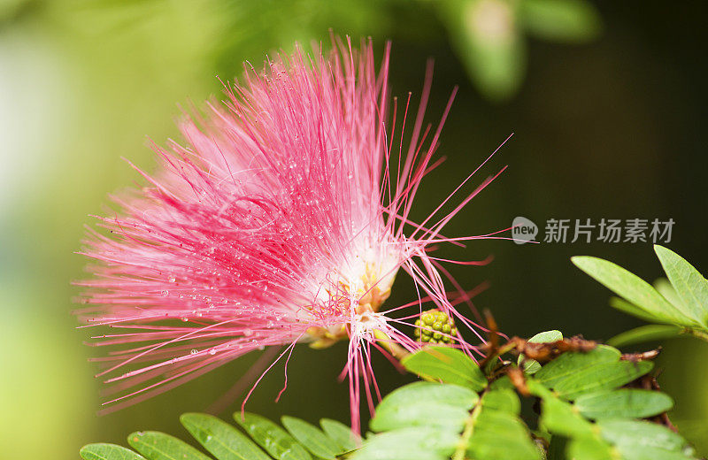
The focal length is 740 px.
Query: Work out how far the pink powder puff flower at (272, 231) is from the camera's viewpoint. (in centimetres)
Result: 9.5 centimetres
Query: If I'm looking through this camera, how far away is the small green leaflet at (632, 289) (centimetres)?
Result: 8.3 centimetres
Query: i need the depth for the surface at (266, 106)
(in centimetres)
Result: 9.8 centimetres
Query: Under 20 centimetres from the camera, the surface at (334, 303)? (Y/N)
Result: Y
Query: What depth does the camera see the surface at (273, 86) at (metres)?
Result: 0.097 metres
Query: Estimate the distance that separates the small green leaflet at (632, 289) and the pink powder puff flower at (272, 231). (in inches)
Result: 1.7 inches
